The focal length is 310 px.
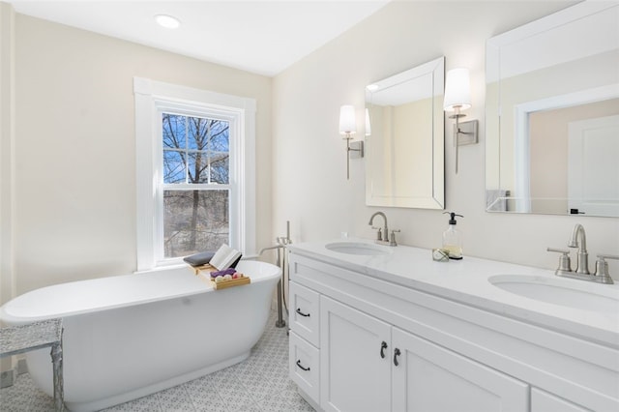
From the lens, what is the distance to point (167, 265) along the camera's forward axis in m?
2.86

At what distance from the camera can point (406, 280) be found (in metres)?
1.20

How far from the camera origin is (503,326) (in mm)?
904

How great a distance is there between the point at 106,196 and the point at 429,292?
2563 millimetres

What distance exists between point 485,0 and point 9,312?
9.61 feet

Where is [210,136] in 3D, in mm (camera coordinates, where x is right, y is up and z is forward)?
(-1013, 707, 3125)

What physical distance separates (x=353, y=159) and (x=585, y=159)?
1360 mm

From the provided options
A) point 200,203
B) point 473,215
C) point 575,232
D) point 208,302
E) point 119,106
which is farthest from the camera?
point 200,203

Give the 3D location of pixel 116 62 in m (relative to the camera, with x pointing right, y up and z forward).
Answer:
(-1.59, 1.19, 2.53)

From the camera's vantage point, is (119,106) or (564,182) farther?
(119,106)

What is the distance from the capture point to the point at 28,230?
7.33 feet

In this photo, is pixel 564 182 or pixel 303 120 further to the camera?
pixel 303 120

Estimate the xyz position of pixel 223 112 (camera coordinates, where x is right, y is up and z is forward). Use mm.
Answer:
(-882, 962, 3152)

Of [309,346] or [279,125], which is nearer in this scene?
[309,346]

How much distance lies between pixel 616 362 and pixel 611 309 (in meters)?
0.41

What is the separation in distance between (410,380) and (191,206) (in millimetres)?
2505

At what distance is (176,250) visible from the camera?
116 inches

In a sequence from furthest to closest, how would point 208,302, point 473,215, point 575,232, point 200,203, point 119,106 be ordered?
point 200,203
point 119,106
point 208,302
point 473,215
point 575,232

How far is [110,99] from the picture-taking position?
2510 mm

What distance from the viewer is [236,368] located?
223 cm

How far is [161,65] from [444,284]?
2.87 metres

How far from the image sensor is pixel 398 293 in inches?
48.6

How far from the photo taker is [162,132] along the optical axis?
2855mm
